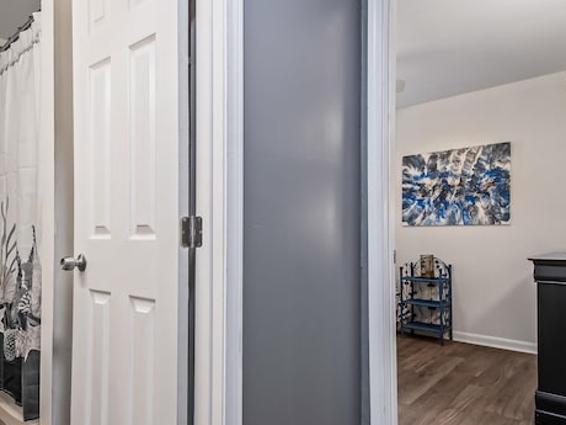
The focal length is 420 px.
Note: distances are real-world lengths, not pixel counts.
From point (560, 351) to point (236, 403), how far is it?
6.50 feet

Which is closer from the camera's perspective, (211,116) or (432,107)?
(211,116)

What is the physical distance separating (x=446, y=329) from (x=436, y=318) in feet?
0.57

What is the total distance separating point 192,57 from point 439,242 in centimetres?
381

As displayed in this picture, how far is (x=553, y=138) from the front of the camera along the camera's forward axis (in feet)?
12.3

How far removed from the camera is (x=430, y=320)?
171 inches

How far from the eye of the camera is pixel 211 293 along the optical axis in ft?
3.75

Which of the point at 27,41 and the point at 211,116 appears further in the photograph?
the point at 27,41

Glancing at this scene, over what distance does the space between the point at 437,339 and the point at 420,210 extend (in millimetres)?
1348

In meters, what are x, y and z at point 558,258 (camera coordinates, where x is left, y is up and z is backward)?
(-1.54, -0.26, -2.36)

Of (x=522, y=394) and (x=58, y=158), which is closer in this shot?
(x=58, y=158)

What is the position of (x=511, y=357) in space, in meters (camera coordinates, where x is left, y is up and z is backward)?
(-1.96, -1.25, -3.61)

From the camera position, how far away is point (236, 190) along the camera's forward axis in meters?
1.15

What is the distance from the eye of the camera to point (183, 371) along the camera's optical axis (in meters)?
1.14

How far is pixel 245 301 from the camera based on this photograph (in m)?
1.20

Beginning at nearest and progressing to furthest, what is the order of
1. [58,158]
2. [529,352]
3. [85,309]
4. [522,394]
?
[85,309] < [58,158] < [522,394] < [529,352]

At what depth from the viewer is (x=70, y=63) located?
5.81 ft

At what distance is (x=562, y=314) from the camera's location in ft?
7.43

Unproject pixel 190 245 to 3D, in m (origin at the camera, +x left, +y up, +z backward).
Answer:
(0.26, -0.09, -1.18)

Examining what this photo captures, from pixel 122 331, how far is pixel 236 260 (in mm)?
489

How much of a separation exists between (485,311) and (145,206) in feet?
12.4

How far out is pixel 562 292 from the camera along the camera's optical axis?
89.9 inches

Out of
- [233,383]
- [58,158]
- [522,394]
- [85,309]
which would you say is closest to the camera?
[233,383]
